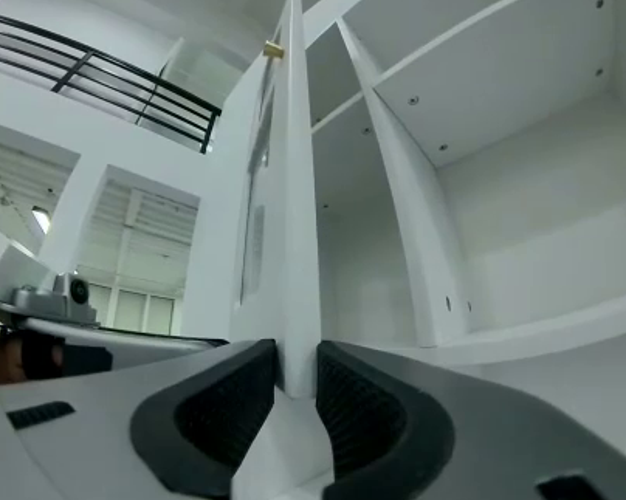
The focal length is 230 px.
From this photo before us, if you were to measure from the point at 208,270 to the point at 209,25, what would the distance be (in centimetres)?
387.6

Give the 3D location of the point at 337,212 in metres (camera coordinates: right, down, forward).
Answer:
(0.059, -0.091, 0.568)

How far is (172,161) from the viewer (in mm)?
1657

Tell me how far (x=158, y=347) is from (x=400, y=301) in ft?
1.34

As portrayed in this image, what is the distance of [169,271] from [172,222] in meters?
1.80

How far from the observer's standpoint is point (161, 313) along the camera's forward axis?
5.75m

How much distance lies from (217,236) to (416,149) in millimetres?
1145

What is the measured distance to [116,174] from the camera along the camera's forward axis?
137.8 centimetres

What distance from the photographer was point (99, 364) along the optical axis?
0.231ft

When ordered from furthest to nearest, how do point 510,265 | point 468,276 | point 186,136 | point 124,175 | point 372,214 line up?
point 186,136, point 124,175, point 372,214, point 468,276, point 510,265

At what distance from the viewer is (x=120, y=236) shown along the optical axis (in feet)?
8.29

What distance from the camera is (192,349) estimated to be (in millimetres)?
91

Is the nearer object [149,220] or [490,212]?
[490,212]

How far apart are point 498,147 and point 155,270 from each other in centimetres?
461.2

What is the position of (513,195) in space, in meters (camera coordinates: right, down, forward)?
(0.330, -0.082, 0.314)

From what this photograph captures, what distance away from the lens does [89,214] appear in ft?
3.82

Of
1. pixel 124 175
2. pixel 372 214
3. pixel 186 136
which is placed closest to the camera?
pixel 372 214

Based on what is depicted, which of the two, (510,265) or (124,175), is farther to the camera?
(124,175)

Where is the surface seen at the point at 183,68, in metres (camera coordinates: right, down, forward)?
(-2.025, -2.838, 2.760)

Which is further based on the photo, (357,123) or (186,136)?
(186,136)

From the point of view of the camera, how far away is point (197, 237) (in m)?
1.58

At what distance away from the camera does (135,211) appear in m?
2.12

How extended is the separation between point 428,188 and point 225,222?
110.0cm
